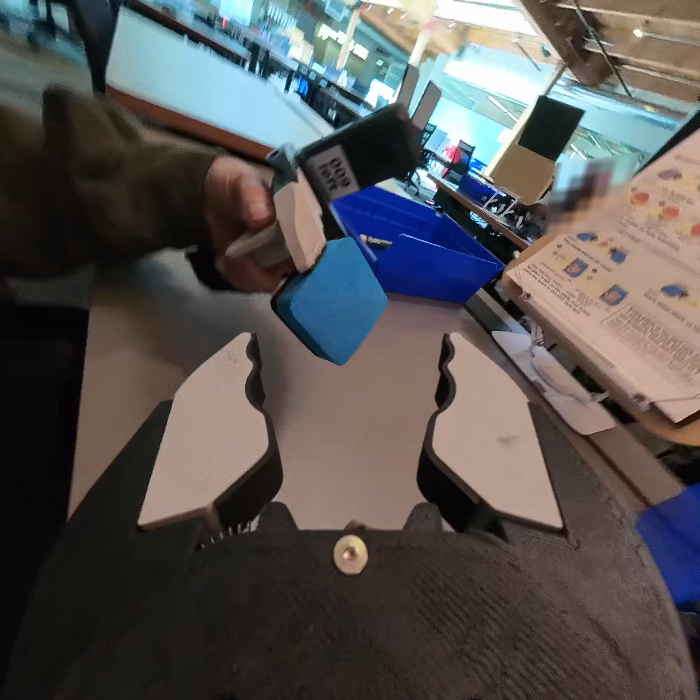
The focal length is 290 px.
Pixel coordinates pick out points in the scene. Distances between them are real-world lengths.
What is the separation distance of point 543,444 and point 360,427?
211 mm

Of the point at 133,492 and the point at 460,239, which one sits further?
the point at 460,239

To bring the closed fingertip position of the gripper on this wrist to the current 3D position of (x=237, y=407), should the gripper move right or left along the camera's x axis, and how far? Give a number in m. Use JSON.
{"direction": "left", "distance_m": 0.033}

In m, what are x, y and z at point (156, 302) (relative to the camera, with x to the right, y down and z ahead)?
(-0.181, -0.044, 0.275)

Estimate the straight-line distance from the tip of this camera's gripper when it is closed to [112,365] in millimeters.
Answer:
189

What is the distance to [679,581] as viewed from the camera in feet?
0.633

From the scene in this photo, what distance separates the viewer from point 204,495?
6.3 centimetres

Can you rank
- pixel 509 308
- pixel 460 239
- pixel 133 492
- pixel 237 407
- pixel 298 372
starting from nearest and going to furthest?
pixel 133 492 → pixel 237 407 → pixel 298 372 → pixel 460 239 → pixel 509 308

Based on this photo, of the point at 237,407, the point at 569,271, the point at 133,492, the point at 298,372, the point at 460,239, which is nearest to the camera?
the point at 133,492

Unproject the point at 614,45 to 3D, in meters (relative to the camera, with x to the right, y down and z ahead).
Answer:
(4.357, -5.018, 4.838)

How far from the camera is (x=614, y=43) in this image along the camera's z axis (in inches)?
190.26

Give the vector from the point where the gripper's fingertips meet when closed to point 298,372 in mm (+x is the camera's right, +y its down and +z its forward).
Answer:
(-51, 30, 146)

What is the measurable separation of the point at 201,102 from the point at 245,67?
96.99 inches

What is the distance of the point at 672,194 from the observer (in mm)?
413

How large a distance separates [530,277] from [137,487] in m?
0.543

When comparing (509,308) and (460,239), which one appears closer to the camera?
(460,239)

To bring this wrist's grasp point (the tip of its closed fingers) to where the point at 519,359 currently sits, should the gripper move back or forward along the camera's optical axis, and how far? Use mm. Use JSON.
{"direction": "forward", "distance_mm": 392}

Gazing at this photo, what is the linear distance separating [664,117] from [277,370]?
7.631 meters

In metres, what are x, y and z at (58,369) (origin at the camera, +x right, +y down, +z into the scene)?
(-0.204, 0.014, 0.205)

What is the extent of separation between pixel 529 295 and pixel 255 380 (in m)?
0.482

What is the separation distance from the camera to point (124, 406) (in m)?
0.200

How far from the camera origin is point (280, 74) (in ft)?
14.907

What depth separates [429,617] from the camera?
0.142ft

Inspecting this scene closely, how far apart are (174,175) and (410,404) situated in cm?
30.1

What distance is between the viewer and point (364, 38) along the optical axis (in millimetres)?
4929

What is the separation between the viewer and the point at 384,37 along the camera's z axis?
16.398 feet

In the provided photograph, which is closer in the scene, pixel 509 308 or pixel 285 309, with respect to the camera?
pixel 285 309
